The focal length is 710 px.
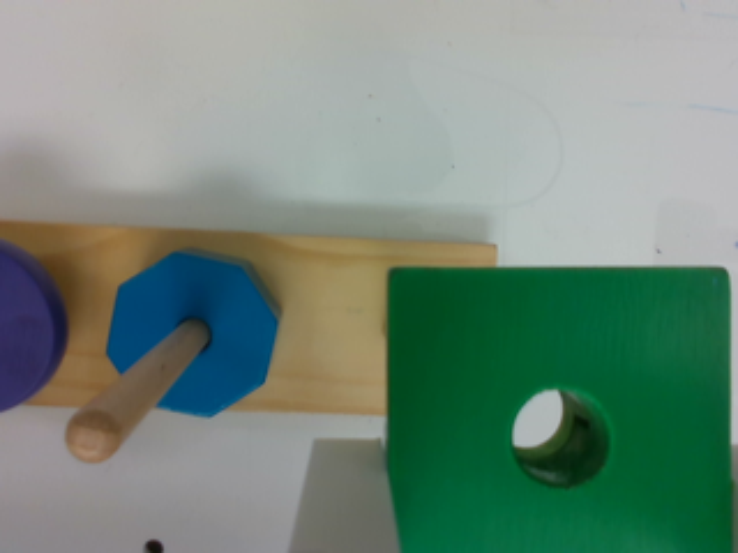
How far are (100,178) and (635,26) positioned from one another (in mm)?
272

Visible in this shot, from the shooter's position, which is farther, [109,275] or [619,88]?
[619,88]

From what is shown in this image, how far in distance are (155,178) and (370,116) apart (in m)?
0.109

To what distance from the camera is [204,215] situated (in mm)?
350

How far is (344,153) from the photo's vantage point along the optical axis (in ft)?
1.148

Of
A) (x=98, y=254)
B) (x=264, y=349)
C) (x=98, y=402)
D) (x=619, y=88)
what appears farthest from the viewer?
(x=619, y=88)

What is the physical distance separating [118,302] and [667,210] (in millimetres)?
267

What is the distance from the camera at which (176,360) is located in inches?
9.59

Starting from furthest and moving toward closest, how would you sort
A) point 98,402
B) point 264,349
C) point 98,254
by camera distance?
point 98,254, point 264,349, point 98,402

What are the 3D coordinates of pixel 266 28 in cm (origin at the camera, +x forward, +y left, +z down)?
(34.2, 5.0, -11.9)

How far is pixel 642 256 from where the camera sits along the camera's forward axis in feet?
1.187

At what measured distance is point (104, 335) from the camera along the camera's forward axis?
333mm

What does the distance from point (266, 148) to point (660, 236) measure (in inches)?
8.00

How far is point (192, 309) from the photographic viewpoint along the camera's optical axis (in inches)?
11.93

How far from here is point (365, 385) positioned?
1.108ft

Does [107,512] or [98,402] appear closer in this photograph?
[98,402]

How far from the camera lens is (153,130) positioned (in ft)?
1.131

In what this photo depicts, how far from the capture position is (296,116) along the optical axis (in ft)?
1.139

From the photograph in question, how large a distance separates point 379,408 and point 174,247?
0.123 m

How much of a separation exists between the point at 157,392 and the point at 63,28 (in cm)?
21.3

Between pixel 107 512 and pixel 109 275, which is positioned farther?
pixel 107 512

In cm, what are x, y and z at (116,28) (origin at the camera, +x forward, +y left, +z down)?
(33.9, 12.1, -11.7)

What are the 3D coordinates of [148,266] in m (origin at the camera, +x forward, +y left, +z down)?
(0.332, 0.104, -0.004)
